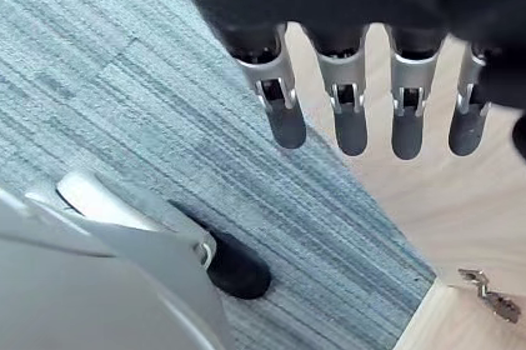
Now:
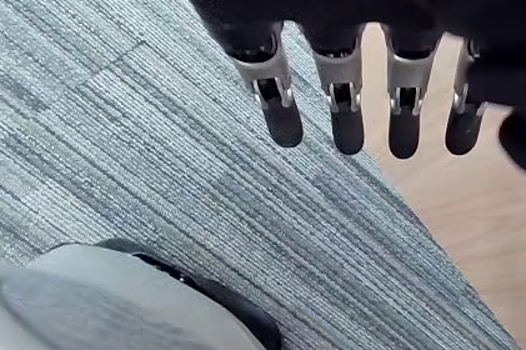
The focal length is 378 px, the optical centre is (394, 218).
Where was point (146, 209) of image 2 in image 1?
[149, 166]
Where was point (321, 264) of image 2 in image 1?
[279, 205]
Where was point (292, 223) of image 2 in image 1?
[256, 174]
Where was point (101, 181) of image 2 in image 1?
[116, 148]
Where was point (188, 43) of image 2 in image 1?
[168, 35]
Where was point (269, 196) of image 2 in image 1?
[237, 155]
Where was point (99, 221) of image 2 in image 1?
[118, 176]
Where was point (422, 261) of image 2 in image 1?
[361, 203]
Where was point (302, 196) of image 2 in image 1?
[263, 154]
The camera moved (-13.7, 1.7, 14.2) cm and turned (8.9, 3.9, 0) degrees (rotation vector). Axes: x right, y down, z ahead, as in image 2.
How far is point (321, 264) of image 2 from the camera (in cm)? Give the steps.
Match in image 1: (279, 205)
Lens distortion: small
Corrected for the turn = (279, 205) rotated by (-8.9, -3.9, 0) degrees = (249, 264)
Parallax in x = 249 - 321 = -72 px
Pixels from centre = 249 - 394 = -145 px
Depth = (focal length * move right - pixels from centre * move ahead) / parallax = (378 * (-13.7) - (-145) * 14.2) / (-72) = (-5178.6 - (-2059)) / (-72) = -3119.6 / (-72) = 43.3 cm
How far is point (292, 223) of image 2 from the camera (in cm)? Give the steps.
Match in image 1: (256, 174)
Lens distortion: small
Corrected for the turn = (256, 174) rotated by (-8.9, -3.9, 0) degrees = (227, 233)
Parallax in x = 227 - 292 = -65 px
Pixels from centre = 227 - 394 = -167 px
Depth = (focal length * move right - pixels from centre * move ahead) / parallax = (378 * (-13.7) - (-167) * 14.2) / (-65) = (-5178.6 - (-2371.4)) / (-65) = -2807.2 / (-65) = 43.2 cm
